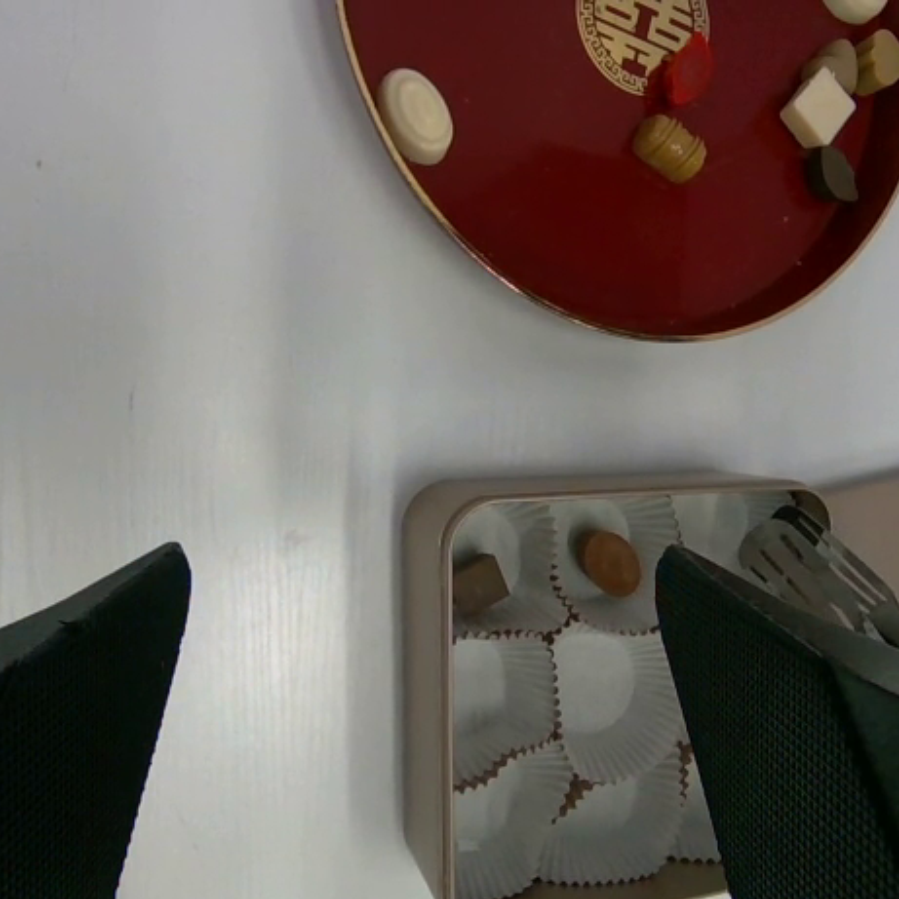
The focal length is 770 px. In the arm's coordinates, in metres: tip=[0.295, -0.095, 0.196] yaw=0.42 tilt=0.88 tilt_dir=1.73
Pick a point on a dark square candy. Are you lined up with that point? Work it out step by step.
Dark square candy: pixel (480, 580)
Where the gripper would land if lowered straight down: (295, 500)
Offset right in the image ≈ 0.076 m
Offset up in the image ≈ -0.034 m
Image right, in the arm's axes = (cos(yaw), sin(yaw)) = (cos(0.42), sin(0.42)) = (0.913, 0.408)
Image up, in the arm's axes = (-sin(yaw), cos(yaw)) = (-0.408, 0.913)
Move = offset right · image right + offset up · image up = 0.076 · (0.913, 0.408) + (-0.034) · (-0.408, 0.913) = (0.083, 0.000) m
Target = tip + move = (0.295, -0.095) + (0.083, 0.000) = (0.378, -0.095) m
Length of the move = √(0.083² + 0.000²) = 0.083 m
Lined up (within 0.02 m)? 0.083 ≥ 0.02, so no
